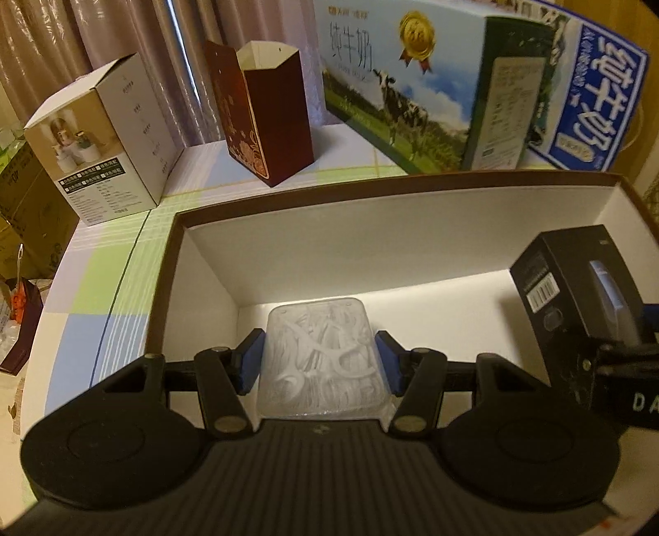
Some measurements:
What distance is there between the desk near 103,297 and the white carton near 111,140?
=> about 17.1 cm
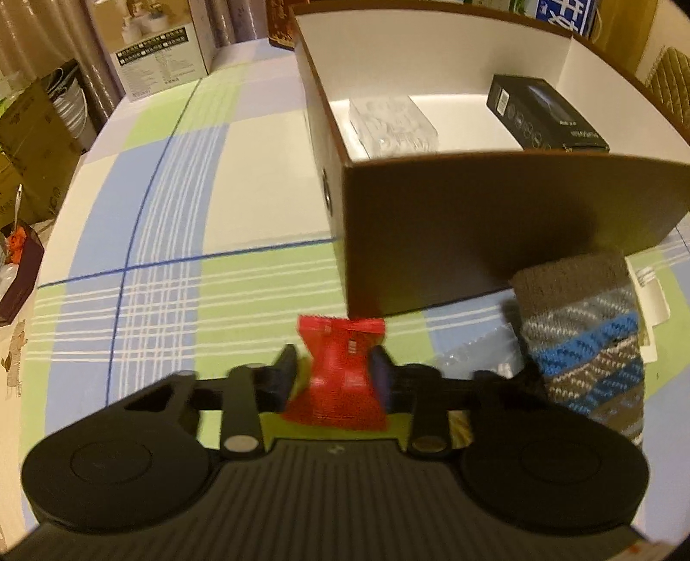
What distance is there between the black carton near 545,114 and the red candy wrapper near 339,371?
=> about 29.0 cm
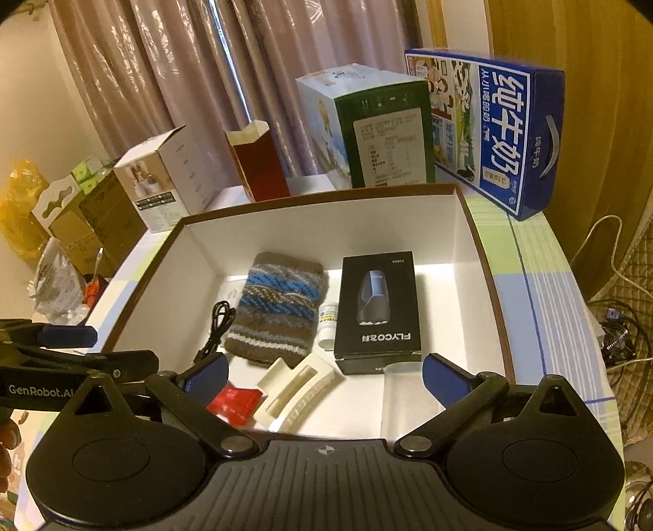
What distance is there between the red paper box near 259,168 and the white hair clip near 300,390?
=> about 36.4 cm
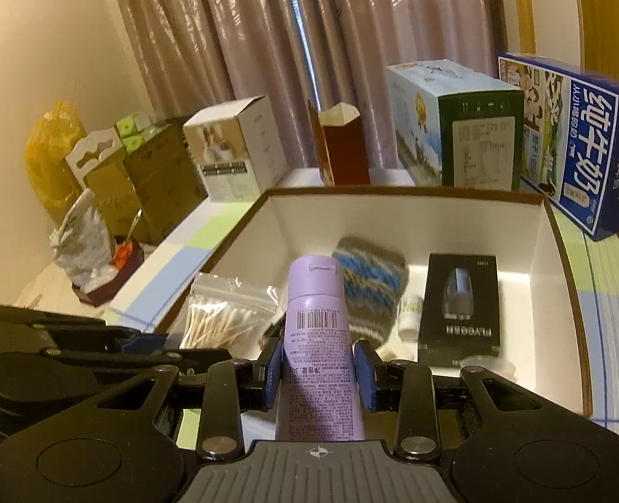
What distance is there between the purple tube near 316,342 and the spot at pixel 376,452?
=> about 7.8 cm
